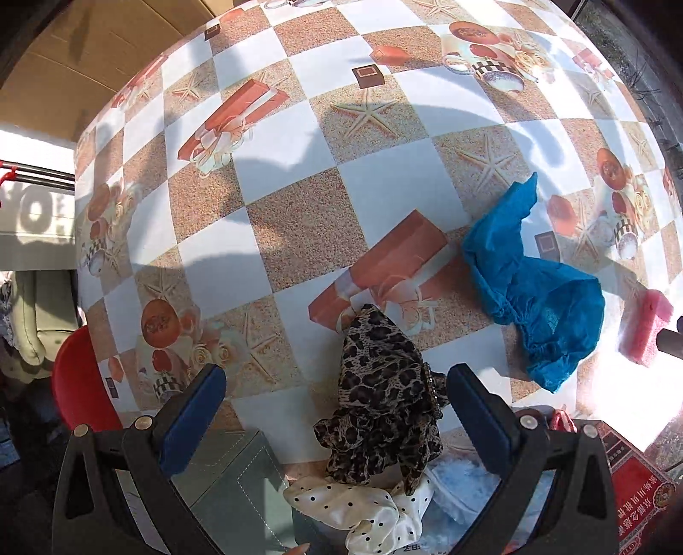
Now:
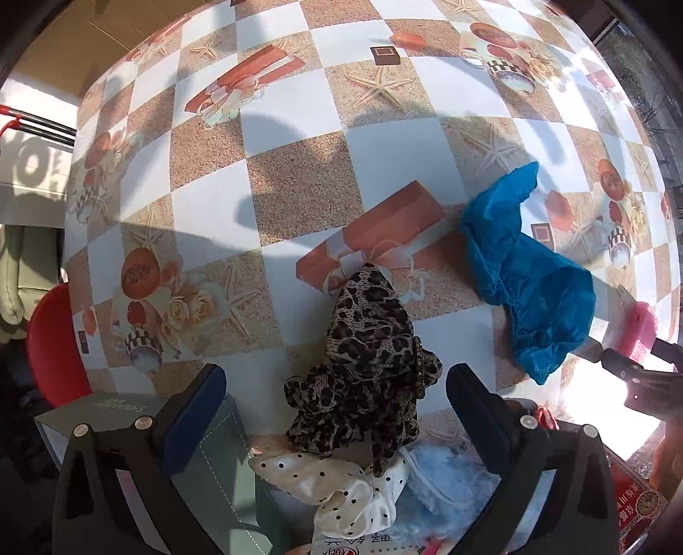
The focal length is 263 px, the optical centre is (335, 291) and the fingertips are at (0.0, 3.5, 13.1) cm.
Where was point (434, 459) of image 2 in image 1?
[456, 473]
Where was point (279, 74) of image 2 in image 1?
[264, 111]
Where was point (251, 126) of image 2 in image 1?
[244, 171]
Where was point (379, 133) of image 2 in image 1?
[373, 164]
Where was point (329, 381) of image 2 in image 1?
[352, 420]
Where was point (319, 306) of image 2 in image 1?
[335, 345]
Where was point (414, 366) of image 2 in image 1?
[426, 393]
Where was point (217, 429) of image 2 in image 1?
[252, 464]
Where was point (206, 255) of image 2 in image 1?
[221, 304]
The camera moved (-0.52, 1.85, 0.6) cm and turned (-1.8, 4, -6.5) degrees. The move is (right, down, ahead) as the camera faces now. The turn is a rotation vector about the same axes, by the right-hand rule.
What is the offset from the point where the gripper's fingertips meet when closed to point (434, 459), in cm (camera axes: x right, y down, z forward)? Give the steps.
Same point in image 1: (456, 473)
Lens distortion: too large to triangulate
Estimated depth ≈ 13.7 cm
Right of the camera ≈ 6.5 cm
Down from the camera ≈ 11.0 cm
Offset = (right, down, depth) − fingertips = (6.5, 11.0, 13.7) − (0.0, 3.5, 13.1) = (6.5, 7.5, 0.6) cm
Is that point where the fingertips would close? no
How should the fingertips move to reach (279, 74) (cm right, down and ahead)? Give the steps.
Same point in image 1: (264, 111)
Lens distortion: too large to triangulate
Estimated depth ≈ 14.5 cm
Right of the camera ≈ -4.2 cm
Down from the camera ≈ -16.5 cm
Offset = (right, down, depth) − fingertips = (-4.2, -16.5, 14.5) − (0.0, 3.5, 13.1) = (-4.2, -20.0, 1.4) cm
Is that point where the fingertips would close? no
